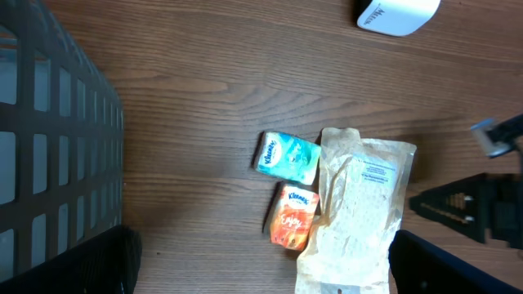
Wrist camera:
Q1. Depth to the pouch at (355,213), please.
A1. 33.7 cm.

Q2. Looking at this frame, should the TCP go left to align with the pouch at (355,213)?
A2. No.

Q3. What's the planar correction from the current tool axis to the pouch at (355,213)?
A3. 11.8 cm right, 15.2 cm down.

